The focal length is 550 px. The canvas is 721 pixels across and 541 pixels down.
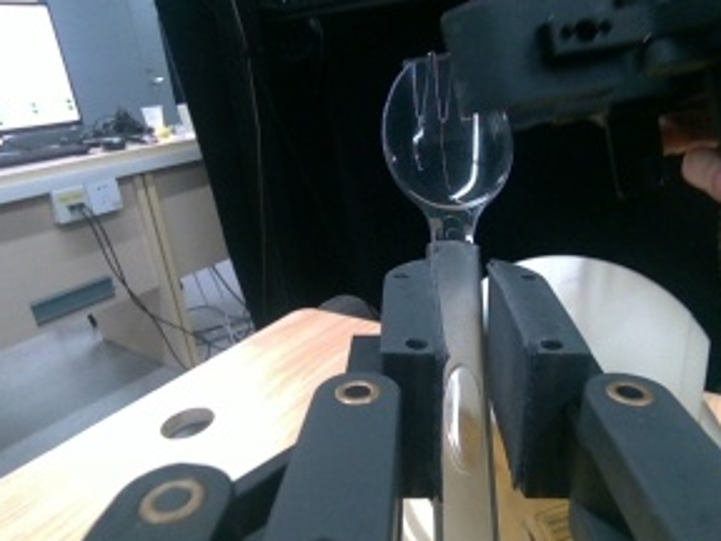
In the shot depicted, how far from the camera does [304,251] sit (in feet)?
5.42

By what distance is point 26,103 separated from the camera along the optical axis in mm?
1660

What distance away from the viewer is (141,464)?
48.1cm

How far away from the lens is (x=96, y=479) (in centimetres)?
47.1

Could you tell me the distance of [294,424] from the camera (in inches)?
19.89

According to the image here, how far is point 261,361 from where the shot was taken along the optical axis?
24.60 inches

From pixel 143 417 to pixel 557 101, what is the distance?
52.9 cm

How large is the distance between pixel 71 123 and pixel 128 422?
1509 millimetres

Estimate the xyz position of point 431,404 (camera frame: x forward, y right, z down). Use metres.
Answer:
(0.078, 0.010, 0.019)

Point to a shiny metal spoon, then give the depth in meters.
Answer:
(446,154), 0.117 meters

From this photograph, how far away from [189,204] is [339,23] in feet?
2.33

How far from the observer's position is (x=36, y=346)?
6.999 ft

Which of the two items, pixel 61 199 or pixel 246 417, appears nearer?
pixel 246 417

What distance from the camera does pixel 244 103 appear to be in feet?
4.73

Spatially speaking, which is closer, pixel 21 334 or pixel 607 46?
pixel 607 46

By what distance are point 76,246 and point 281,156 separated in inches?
23.35

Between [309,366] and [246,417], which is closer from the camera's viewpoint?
[246,417]

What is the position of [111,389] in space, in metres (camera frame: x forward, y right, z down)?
(1.773, -0.782, 0.377)
